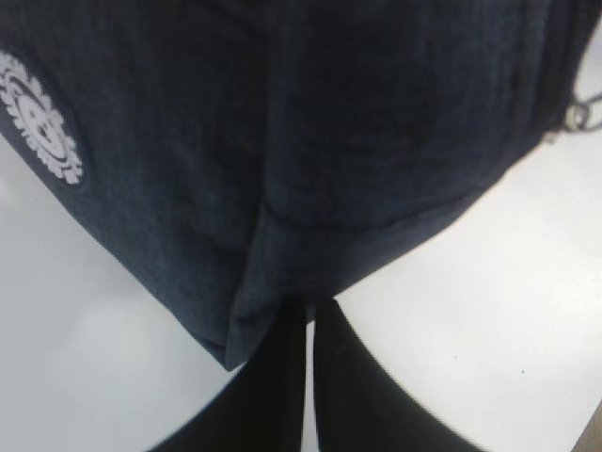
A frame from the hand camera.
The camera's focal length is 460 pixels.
**What's the camera depth reading for the spot at pixel (51, 341), in m? Return JSON.**
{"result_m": 0.195}

**Check whether the spot at pixel (152, 314) lies at a greater depth than the spot at pixel (344, 403). Return JSON.**
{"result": true}

**Camera distance of the spot at pixel (28, 373), in m? Return JSON.**
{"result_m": 0.190}

**In this photo, does the spot at pixel (104, 257) lie less than 0.1 m from the point the shot was taken from? Return JSON.**
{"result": false}

